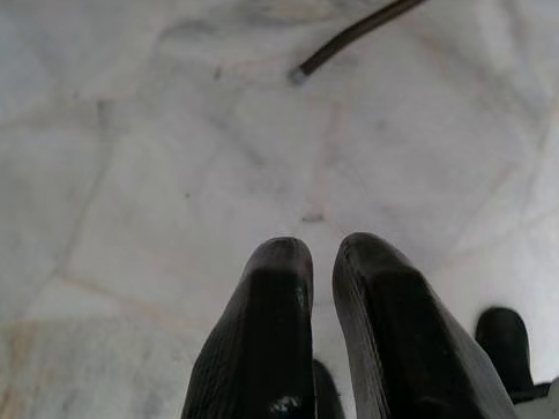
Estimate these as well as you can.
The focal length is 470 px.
(1) Which one is more distant from the lens: pixel (192, 166) or pixel (2, 25)?
A. pixel (2, 25) B. pixel (192, 166)
Solution: A. pixel (2, 25)
(2) Which one is more distant from the lens: pixel (464, 217) or pixel (195, 23)?
A. pixel (464, 217) B. pixel (195, 23)
Solution: B. pixel (195, 23)
(3) Which one is more distant from the lens: pixel (179, 0) or pixel (551, 353)?
A. pixel (551, 353) B. pixel (179, 0)
Solution: B. pixel (179, 0)
(4) Estimate depth: pixel (118, 192).
A. 3184 millimetres B. 742 millimetres C. 1537 millimetres
Solution: B. 742 millimetres
(5) Distance between pixel (464, 217) and pixel (551, 353) please
A. 221 millimetres B. 471 millimetres C. 1001 millimetres D. 2128 millimetres
Solution: A. 221 millimetres
